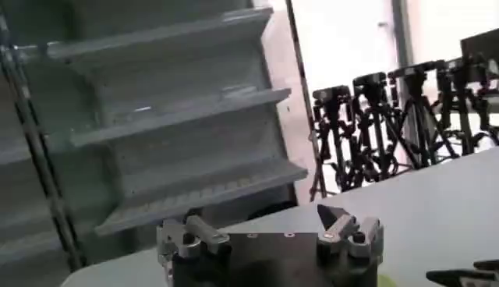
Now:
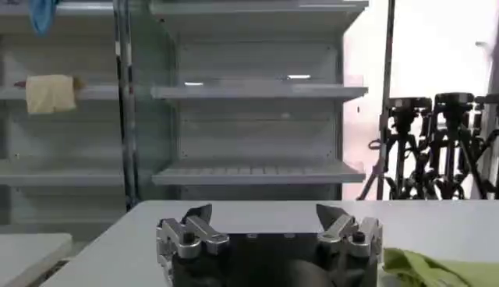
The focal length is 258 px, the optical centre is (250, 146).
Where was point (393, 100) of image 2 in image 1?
[318, 93]
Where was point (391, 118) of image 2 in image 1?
[321, 109]
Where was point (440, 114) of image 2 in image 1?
[361, 95]
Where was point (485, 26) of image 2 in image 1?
[380, 11]
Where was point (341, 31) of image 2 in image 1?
[257, 37]
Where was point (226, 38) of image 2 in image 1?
[146, 65]
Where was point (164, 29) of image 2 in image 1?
[75, 70]
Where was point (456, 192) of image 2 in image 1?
[391, 161]
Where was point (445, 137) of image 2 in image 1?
[370, 115]
